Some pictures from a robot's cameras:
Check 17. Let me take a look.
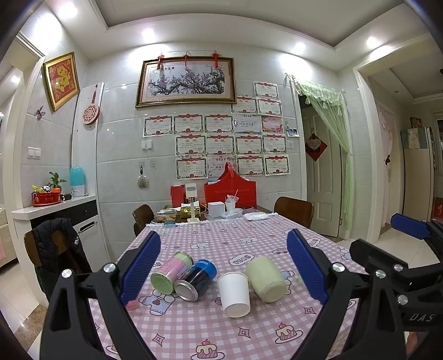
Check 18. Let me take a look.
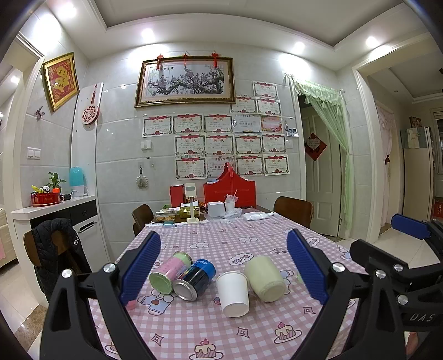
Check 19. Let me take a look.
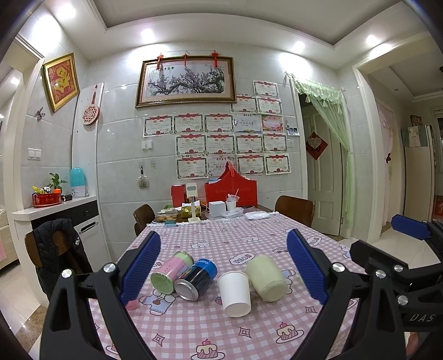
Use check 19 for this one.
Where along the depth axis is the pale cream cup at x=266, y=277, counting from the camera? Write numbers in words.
Thirty-one centimetres.

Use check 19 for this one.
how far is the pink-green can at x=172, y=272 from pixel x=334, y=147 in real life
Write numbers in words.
Two hundred forty-nine centimetres.

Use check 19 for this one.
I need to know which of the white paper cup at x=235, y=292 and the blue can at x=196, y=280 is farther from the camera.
The blue can.

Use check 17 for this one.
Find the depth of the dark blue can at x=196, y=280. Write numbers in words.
Thirty-four centimetres.

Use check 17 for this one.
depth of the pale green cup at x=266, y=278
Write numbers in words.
Thirty-one centimetres.

